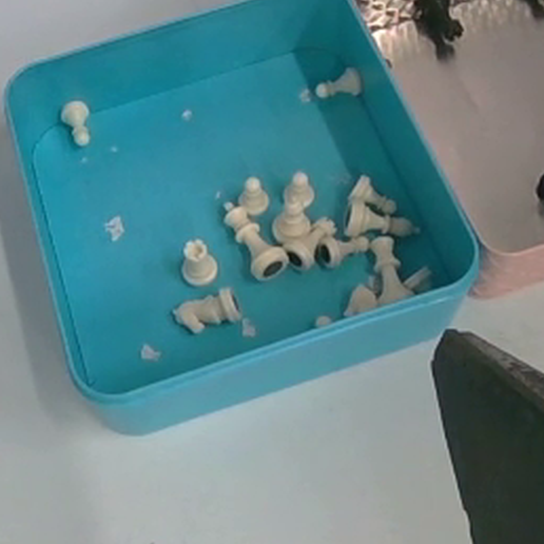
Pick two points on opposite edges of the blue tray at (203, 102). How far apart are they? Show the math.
Real size ≈ 19.4 cm
Edges: (178, 22), (298, 381)
Apparent size = √((298 - 178)² + (381 - 22)²) = 379 px
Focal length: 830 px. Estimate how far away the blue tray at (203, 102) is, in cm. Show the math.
Depth = focal length × real size / apparent size = 830 × 19.4 / 379 = 42.5 cm
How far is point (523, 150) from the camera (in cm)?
43.1
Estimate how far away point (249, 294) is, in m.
0.408
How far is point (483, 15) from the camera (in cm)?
47.2
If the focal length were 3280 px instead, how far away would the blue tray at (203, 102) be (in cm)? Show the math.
Depth = focal length × real size / apparent size = 3280 × 19.4 / 379 = 167.9 cm
